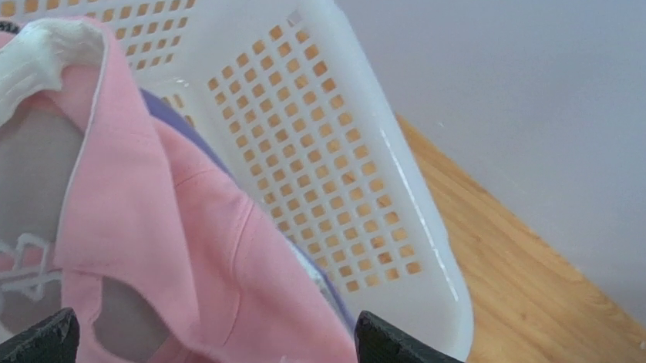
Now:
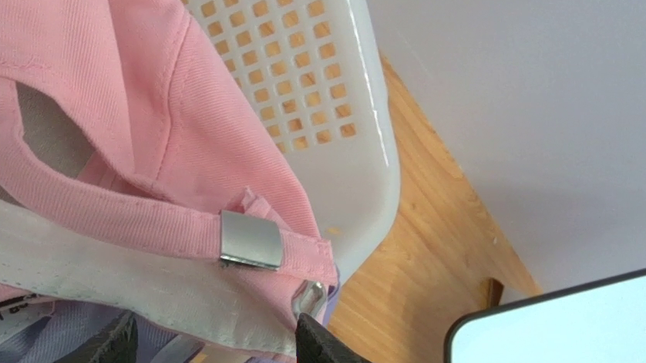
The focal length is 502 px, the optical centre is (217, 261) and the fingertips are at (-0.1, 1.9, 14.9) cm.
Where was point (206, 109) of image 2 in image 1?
[266, 280]
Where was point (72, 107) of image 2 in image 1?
[146, 292]
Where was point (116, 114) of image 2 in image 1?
[184, 294]
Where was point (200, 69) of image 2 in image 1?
[259, 247]
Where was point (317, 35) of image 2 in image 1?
[373, 190]
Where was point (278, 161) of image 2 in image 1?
[331, 321]
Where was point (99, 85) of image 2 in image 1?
[169, 272]
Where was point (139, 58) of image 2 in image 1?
[210, 241]
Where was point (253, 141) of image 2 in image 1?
[308, 306]
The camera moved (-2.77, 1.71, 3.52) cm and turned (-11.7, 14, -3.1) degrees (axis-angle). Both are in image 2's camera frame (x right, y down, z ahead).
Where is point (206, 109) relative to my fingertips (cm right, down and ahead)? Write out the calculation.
Same point in image 1: (266, 280)
Lens distortion: small
With the camera's turn undone = (266, 280) rotated by (11.7, -14, 3.1) degrees = (144, 175)
Parallax in y = 175 - 109 = 66 px
Pixels from centre = 175 - 261 = -86 px
Depth = (focal length × move down - pixels from centre × move ahead) / parallax = (502 × 1.71 - (-86) × 3.52) / 66 = (858.42 - (-302.72)) / 66 = 1161.14 / 66 = 17.6 cm
Right of the camera = (x - centre x) × depth / focal length = (206 - 217) × 17.6 / 502 = -0.4 cm
Down from the camera = (y - centre y) × depth / focal length = (109 - 261) × 17.6 / 502 = -5.3 cm
Offset = (right, down, depth) - fingertips = (-0.4, -5.3, 17.6) - (-0.1, 1.9, 14.9) = (-0.3, -7.2, 2.7) cm
Between the fingers? no
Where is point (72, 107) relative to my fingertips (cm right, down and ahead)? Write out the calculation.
Same point in image 1: (146, 292)
Lens distortion: small
With the camera's turn undone = (146, 292) rotated by (11.7, -14, 3.1) degrees = (13, 179)
Parallax in y = 179 - 107 = 72 px
Pixels from centre = 179 - 261 = -82 px
Depth = (focal length × move down - pixels from centre × move ahead) / parallax = (502 × 1.71 - (-82) × 3.52) / 72 = (858.42 - (-288.64)) / 72 = 1147.06 / 72 = 15.9 cm
Right of the camera = (x - centre x) × depth / focal length = (72 - 217) × 15.9 / 502 = -4.6 cm
Down from the camera = (y - centre y) × depth / focal length = (107 - 261) × 15.9 / 502 = -4.9 cm
Offset = (right, down, depth) - fingertips = (-4.6, -4.9, 15.9) - (-0.1, 1.9, 14.9) = (-4.5, -6.8, 1.0) cm
Between the fingers? no
